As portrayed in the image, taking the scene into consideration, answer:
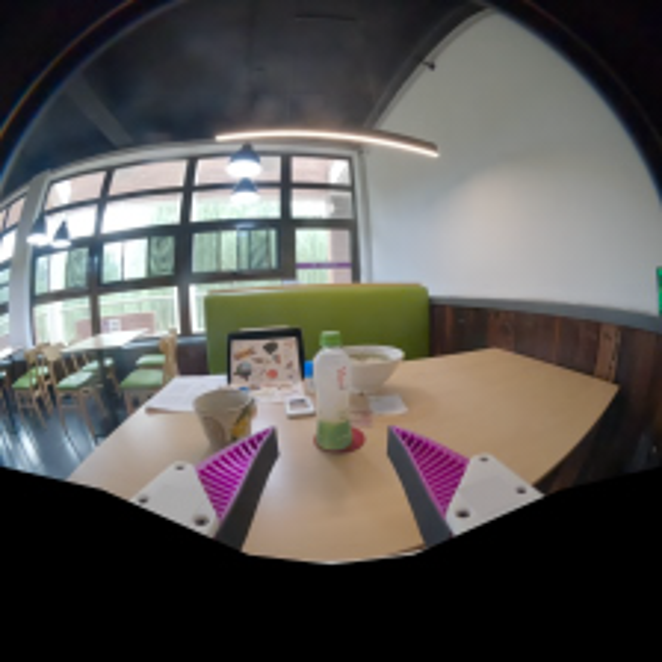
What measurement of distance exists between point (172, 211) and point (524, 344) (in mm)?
3740

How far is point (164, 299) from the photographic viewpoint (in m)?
2.738

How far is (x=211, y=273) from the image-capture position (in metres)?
2.964

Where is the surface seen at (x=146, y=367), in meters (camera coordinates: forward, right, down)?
(1.863, -1.664, 0.340)

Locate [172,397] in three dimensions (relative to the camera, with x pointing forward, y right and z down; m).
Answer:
(0.586, -0.429, 0.182)

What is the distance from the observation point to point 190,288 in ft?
9.468

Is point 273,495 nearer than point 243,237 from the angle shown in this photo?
Yes

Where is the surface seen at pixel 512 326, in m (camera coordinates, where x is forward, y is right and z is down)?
(0.912, 0.779, -0.015)

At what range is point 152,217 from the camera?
2.505 metres

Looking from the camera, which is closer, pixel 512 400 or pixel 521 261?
pixel 512 400

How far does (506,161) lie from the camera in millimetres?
1008

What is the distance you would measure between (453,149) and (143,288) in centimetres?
360.3

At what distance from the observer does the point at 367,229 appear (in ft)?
11.567

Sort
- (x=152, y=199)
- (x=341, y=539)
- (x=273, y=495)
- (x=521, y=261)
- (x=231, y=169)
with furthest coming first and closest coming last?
(x=152, y=199) > (x=231, y=169) > (x=521, y=261) > (x=273, y=495) > (x=341, y=539)

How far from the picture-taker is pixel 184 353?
2.550 meters

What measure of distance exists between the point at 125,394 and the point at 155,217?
238.7cm

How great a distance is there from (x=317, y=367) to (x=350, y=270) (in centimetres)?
355.7

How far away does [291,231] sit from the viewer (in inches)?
132.49

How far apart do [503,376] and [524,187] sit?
3.771 feet

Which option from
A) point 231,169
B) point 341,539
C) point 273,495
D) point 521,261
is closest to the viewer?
point 341,539

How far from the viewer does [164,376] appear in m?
1.598

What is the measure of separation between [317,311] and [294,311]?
0.135 metres

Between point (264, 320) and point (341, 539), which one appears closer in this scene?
point (341, 539)
